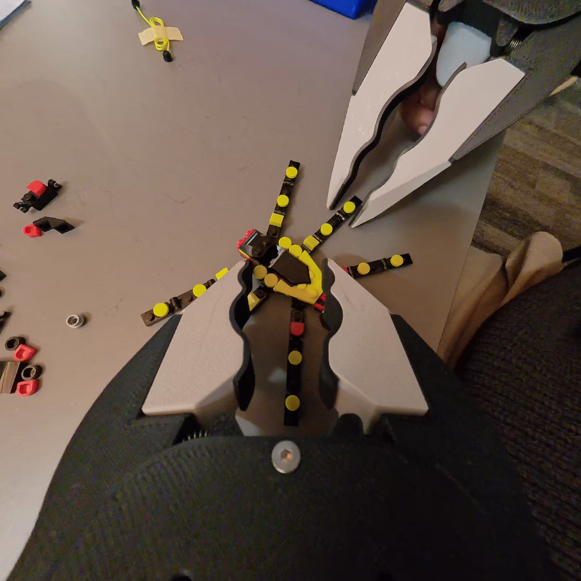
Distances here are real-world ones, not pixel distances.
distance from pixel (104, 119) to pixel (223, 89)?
9.5 cm.
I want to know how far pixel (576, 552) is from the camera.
9.7 cm.
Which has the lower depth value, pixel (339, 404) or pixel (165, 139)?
Pixel (339, 404).
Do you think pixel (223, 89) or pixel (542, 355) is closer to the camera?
Pixel (542, 355).
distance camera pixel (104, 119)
18.3 cm.
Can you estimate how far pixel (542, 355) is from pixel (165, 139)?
28.8 cm.
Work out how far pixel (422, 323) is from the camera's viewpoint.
16.4 cm.
